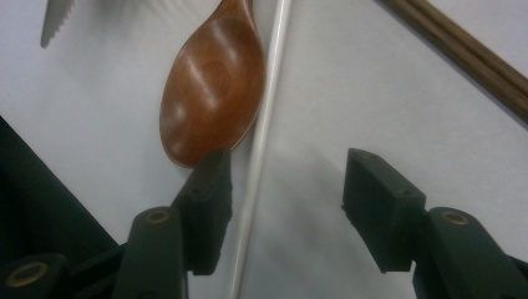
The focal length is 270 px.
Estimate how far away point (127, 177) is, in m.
0.12
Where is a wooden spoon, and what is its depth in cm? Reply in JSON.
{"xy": [217, 76], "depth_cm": 10.6}
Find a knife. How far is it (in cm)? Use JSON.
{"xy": [59, 14], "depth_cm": 10.3}
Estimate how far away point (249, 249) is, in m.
0.12
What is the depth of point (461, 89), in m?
0.12
